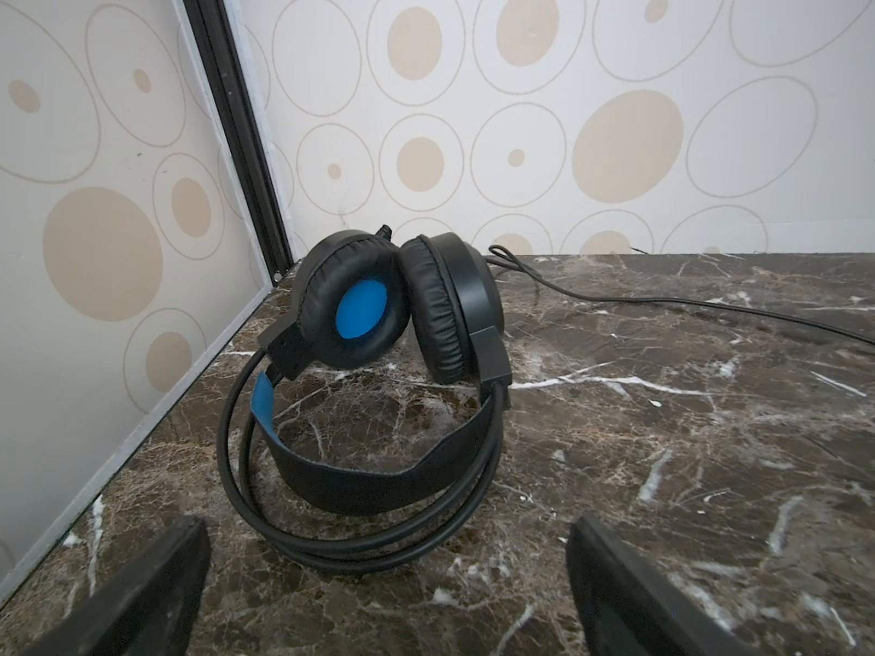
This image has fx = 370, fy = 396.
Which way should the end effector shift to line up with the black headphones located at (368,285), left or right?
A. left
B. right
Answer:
A
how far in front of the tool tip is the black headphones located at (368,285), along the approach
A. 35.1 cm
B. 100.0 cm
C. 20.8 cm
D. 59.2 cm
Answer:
C
